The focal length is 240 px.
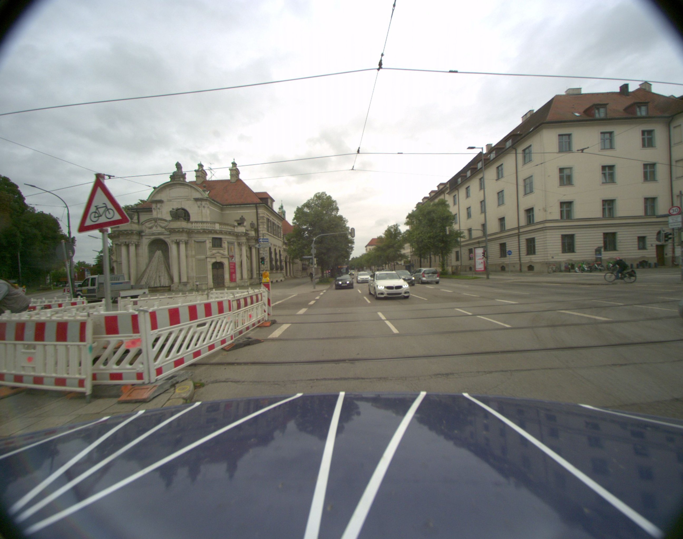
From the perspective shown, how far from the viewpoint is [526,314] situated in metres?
8.24

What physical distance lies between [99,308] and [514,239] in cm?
4307

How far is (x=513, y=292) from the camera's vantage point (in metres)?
15.9

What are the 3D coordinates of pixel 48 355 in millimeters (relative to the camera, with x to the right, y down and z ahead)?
(-3688, 1049, 3003)

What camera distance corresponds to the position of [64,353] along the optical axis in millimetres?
2930

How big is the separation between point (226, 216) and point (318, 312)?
109ft

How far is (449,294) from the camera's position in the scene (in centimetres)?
1557

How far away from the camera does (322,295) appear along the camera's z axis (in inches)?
689

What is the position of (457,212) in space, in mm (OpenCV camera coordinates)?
(24931, -13061, 52399)

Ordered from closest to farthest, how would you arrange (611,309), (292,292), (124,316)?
1. (124,316)
2. (611,309)
3. (292,292)

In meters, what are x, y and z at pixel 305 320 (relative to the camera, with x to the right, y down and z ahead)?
(-1.33, 1.71, 8.41)

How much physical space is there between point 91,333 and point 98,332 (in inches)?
5.1

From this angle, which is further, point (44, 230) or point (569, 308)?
point (44, 230)

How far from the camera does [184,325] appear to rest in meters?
3.79

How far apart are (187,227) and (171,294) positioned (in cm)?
816

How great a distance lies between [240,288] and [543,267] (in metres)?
37.8

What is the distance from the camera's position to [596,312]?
813 centimetres

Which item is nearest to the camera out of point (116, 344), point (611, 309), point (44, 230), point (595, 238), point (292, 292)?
point (116, 344)

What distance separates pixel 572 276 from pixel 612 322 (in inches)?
1027

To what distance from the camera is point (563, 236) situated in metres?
29.5

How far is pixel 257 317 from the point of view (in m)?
6.89

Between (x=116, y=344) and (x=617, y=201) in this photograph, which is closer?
(x=116, y=344)

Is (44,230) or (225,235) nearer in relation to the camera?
(225,235)
